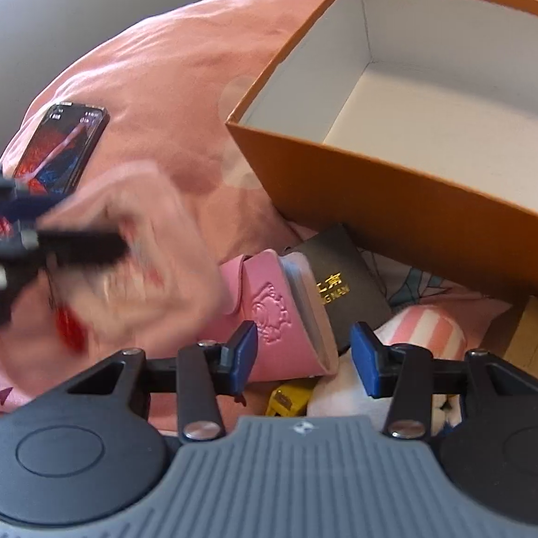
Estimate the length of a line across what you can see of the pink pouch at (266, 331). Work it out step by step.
Real size ≈ 6.8 cm
Endpoints: (257, 254), (272, 380)
Size in pixels = √((272 - 257)² + (380 - 254)²) = 127 px
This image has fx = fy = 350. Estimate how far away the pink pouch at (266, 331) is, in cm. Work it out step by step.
Depth = focal length × real size / size in pixels = 350 × 6.8 / 127 = 18.7 cm
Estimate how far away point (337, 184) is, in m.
0.191
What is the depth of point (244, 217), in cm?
27.2
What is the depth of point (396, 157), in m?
0.290
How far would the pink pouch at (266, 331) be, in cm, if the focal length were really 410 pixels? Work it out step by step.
Depth = focal length × real size / size in pixels = 410 × 6.8 / 127 = 22.0 cm
